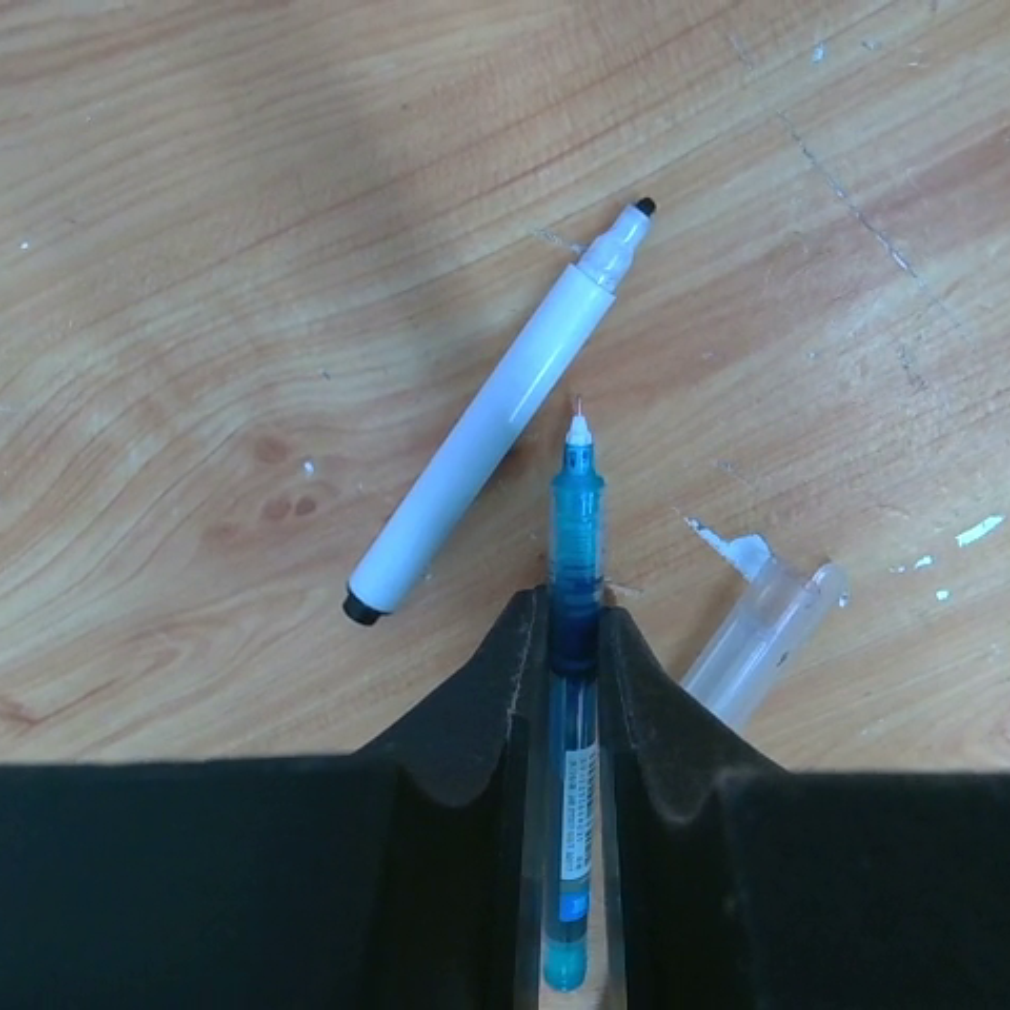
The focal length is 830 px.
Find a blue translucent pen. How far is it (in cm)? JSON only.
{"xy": [577, 489], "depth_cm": 13.4}
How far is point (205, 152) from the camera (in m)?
0.127
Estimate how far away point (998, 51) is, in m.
0.121
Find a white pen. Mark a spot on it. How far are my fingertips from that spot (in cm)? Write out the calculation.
Where the fingertips would meet: at (574, 615), depth ≈ 14.9 cm
White pen: at (577, 304), depth ≈ 12.8 cm
Ahead = object depth - fingertip depth = 12.8 - 14.9 = -2.1 cm
Right of the fingertips ≈ 0.1 cm
Down from the fingertips ≈ -5.1 cm
Straight-line distance = √(ahead² + right² + down²) = √((-2.1)² + 0.1² + (-5.1)²) = 5.5 cm
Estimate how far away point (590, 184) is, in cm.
12.8
